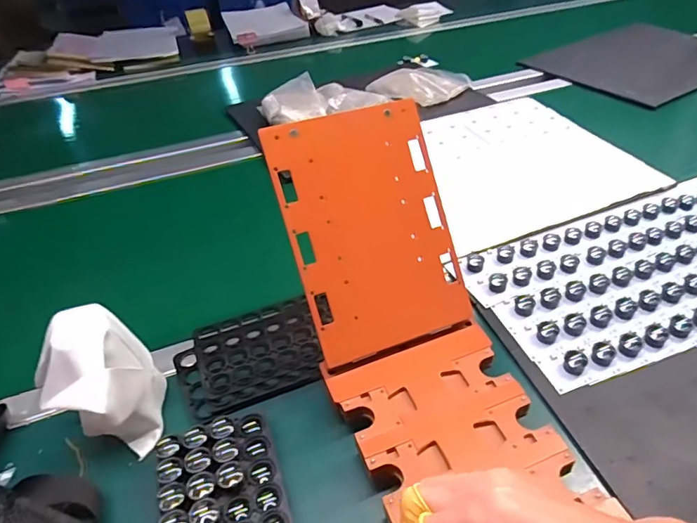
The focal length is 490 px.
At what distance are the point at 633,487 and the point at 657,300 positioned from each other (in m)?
0.232

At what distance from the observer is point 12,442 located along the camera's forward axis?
49.3 centimetres

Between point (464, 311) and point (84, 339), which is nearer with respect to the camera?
point (84, 339)

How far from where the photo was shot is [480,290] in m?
0.589

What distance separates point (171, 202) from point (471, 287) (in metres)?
0.704

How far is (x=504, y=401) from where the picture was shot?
439 millimetres

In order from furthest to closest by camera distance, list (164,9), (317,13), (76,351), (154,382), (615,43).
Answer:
(164,9)
(317,13)
(615,43)
(154,382)
(76,351)

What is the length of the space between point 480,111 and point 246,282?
0.636 meters

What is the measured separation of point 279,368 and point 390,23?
50.19 inches

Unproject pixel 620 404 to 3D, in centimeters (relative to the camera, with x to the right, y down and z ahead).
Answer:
(26.1, 13.7, 45.9)

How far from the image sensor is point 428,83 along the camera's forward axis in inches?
40.28

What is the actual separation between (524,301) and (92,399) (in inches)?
17.16

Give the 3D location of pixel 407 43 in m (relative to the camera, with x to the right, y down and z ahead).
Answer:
(0.181, -0.669, 1.505)

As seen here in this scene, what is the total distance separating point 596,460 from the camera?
42.2 centimetres

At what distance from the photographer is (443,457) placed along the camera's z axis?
0.407 meters

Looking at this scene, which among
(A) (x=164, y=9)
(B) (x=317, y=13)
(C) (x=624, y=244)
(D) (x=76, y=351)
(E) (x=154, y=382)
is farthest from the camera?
(A) (x=164, y=9)

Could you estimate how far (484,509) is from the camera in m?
0.232

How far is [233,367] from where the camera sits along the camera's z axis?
0.517 m

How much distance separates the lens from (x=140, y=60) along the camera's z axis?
131.0 cm

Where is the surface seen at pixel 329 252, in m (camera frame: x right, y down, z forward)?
(-0.017, -0.008, 0.468)

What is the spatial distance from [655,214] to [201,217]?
2.788ft

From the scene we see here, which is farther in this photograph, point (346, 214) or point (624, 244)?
point (624, 244)

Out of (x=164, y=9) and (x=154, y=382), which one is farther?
(x=164, y=9)
